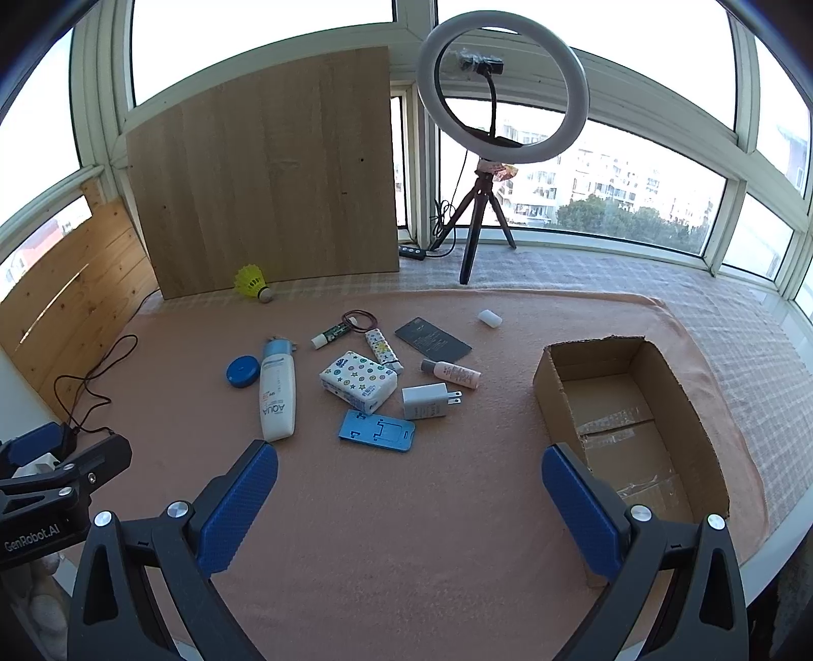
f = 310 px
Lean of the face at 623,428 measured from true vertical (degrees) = 84
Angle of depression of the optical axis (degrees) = 42
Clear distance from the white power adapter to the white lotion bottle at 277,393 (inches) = 4.8
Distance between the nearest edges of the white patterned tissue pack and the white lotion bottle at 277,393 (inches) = 1.4
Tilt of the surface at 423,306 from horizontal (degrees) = 0
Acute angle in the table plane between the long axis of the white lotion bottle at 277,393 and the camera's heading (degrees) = 10
